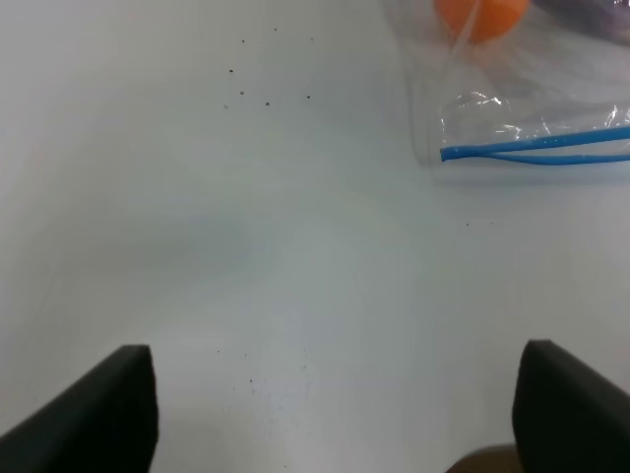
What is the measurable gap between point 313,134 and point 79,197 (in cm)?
17.8

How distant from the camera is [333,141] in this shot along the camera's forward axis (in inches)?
18.31

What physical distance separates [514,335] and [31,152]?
14.21 inches

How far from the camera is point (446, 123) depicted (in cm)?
48.2

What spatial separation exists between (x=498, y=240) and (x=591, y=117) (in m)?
0.158

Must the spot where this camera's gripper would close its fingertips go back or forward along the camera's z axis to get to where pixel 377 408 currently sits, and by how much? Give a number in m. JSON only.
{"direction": "forward", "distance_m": 0.220}

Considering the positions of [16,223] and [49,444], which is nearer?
[49,444]

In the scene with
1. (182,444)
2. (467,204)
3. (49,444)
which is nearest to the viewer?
(49,444)

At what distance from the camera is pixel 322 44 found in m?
0.528

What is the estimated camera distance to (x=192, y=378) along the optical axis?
1.153 feet

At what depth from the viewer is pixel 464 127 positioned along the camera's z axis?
480 mm

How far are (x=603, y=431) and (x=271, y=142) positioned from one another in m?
0.393

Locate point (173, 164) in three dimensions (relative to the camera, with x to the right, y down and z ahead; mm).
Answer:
(-108, -56, 443)

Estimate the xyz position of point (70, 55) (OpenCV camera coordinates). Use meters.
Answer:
(-0.210, -0.155, 0.507)

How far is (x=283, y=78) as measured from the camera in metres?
0.501

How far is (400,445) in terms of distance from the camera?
332 millimetres

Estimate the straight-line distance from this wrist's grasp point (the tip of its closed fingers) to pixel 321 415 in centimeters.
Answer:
22.7

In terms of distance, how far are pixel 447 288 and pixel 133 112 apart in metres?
0.275

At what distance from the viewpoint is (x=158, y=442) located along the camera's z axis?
33.0cm

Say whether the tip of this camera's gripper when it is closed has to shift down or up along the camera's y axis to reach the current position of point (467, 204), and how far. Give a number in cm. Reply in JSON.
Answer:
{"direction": "up", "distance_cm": 5.6}

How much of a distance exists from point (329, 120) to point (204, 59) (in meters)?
0.124

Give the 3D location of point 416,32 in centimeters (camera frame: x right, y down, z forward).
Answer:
(8.7, -18.8, 54.5)

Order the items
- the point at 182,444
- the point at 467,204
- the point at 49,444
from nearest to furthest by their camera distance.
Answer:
1. the point at 49,444
2. the point at 182,444
3. the point at 467,204

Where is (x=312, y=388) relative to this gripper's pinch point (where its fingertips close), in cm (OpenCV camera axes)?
(-0.8, 5.7, 22.6)

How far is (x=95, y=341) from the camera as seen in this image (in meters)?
0.363

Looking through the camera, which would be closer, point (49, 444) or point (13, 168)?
point (49, 444)
